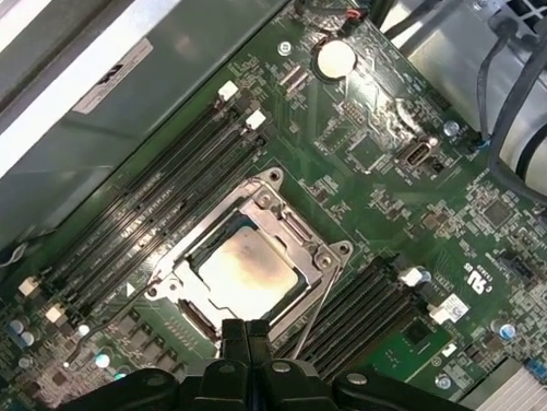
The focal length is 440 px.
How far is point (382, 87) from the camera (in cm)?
23.6
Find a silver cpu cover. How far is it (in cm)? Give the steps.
Position in the image: (253, 260)
Edges: (193, 323), (302, 218)
Size in pixels = √((302 − 193)² + (323 − 218)²) = 151 px
Physical size ≈ 8.3 cm
Distance from the camera = focal length × physical size / size in pixels = 440 × 8.3 / 151 = 24.2 cm
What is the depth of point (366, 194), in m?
0.24
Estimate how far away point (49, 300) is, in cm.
23.0
